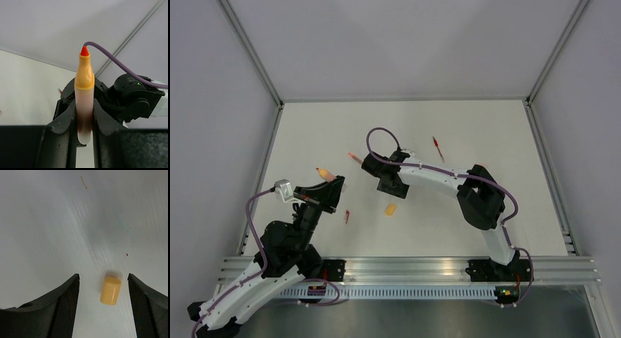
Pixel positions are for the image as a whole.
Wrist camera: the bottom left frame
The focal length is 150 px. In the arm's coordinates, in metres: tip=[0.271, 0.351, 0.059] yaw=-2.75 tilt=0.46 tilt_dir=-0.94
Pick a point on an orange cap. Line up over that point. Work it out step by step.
Orange cap: pixel (110, 290)
Going straight down, the gripper lands at: (107, 258)
Offset right in the picture ≈ 0.006 m
Offset up in the picture ≈ -0.040 m
Picture right, in the arm's axes = (cos(yaw), sin(yaw)) = (cos(-2.75), sin(-2.75)) = (-0.924, -0.382)
Picture up, in the arm's axes = (-sin(yaw), cos(yaw)) = (0.382, -0.924)
Move = offset right × picture right + offset up × picture up = 0.006 × (-0.924, -0.382) + (-0.040) × (0.382, -0.924) = (-0.021, 0.035) m
New position = tip + move = (0.271, 0.351) + (-0.021, 0.035) = (0.250, 0.386) m
Length of the move = √((-0.021)² + 0.035²) = 0.041 m
Lined up to begin with (within 0.02 m)? 0.041 ≥ 0.02, so no
